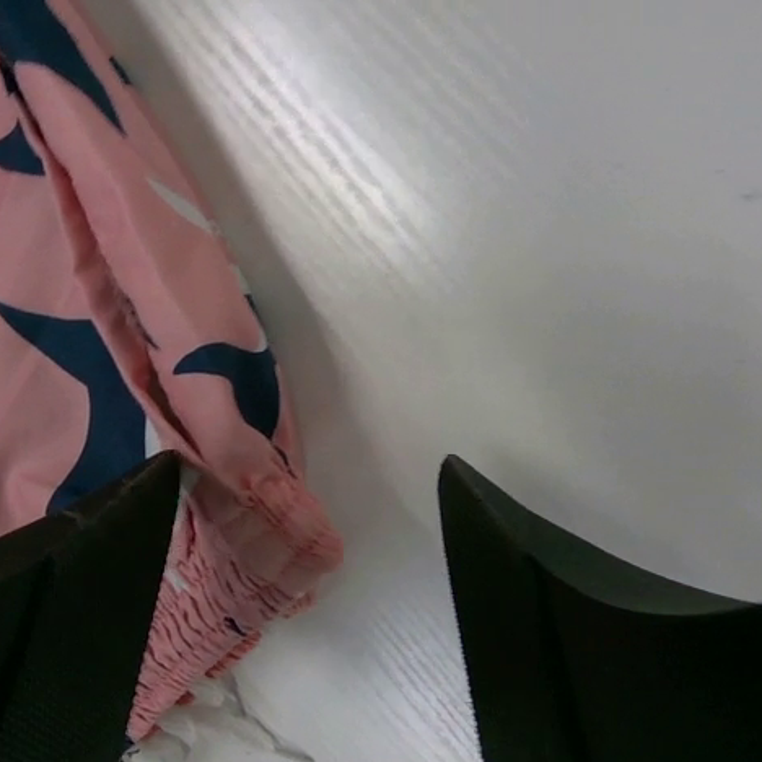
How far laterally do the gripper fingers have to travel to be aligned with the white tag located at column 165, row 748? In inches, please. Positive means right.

-2.2

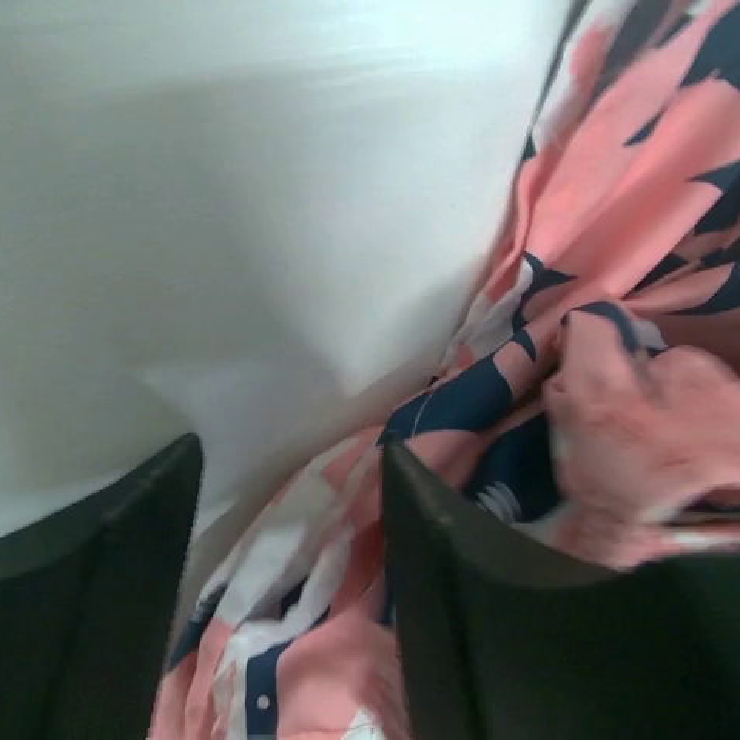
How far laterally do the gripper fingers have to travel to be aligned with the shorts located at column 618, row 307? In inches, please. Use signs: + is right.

3.3

